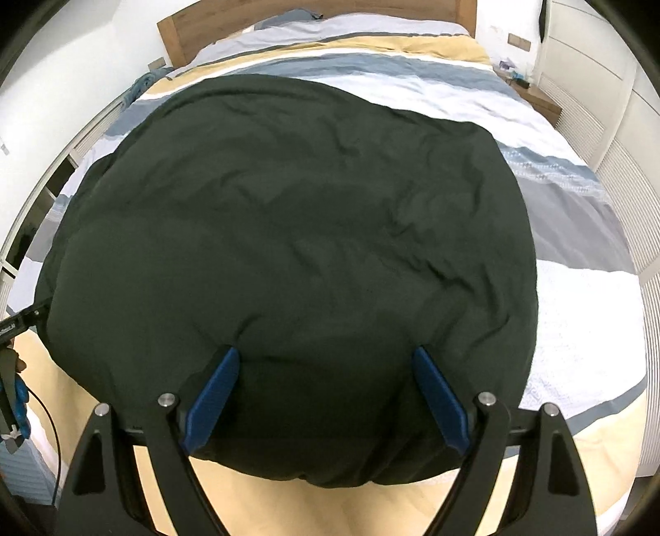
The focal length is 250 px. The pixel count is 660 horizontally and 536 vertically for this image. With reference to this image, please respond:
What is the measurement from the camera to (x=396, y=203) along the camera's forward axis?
0.131 m

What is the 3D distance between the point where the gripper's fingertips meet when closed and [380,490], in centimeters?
13.5

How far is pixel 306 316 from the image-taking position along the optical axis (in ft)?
0.368

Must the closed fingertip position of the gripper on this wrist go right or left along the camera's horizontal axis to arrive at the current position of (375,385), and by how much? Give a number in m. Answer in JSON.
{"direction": "right", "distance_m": 0.021}

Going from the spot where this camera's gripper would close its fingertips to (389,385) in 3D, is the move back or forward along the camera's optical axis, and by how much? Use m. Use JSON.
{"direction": "back", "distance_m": 0.026}

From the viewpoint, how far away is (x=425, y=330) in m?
0.109

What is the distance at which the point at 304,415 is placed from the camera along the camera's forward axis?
0.100 meters

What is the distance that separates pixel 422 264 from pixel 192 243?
0.118 metres

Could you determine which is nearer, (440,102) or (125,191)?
(125,191)

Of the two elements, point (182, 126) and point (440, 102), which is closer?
point (182, 126)

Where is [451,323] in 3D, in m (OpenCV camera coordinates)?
(0.060, 0.022, 0.110)

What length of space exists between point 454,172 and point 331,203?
91 millimetres

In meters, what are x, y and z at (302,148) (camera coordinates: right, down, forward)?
(-0.014, -0.080, 0.142)

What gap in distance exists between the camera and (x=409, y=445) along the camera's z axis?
95 millimetres

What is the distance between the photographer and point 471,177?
0.468 feet

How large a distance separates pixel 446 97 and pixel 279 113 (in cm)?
49.1

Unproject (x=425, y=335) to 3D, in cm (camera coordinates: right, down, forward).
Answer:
(4.6, 2.7, 10.9)

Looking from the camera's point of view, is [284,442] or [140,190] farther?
[140,190]

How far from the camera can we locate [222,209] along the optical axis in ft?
0.409

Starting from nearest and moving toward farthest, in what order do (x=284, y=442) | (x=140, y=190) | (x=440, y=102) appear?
(x=284, y=442) → (x=140, y=190) → (x=440, y=102)

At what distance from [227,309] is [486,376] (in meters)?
0.132

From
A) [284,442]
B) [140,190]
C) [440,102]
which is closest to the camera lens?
[284,442]

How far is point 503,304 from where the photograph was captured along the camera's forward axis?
11.2 cm

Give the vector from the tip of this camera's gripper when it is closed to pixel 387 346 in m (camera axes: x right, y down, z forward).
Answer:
(0.026, -0.006, -0.021)

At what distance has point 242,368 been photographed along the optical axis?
10.7 centimetres

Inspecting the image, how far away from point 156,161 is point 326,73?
0.635m

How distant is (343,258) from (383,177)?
0.059m
